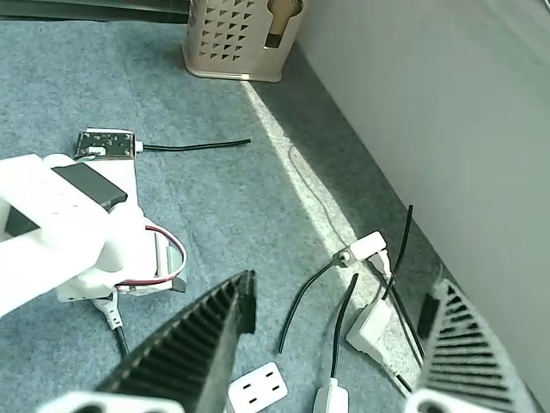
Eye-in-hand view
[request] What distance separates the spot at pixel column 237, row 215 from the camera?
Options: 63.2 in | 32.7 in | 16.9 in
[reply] 16.9 in
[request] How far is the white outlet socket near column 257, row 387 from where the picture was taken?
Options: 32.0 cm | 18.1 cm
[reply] 32.0 cm
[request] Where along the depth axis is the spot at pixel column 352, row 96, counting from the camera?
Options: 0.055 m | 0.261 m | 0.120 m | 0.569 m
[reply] 0.569 m
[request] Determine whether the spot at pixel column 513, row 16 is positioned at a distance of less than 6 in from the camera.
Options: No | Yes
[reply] No
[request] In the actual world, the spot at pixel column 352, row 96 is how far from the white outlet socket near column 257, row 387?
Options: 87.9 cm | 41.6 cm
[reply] 41.6 cm
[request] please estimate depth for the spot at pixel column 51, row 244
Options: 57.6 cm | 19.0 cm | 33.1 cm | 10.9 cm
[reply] 19.0 cm
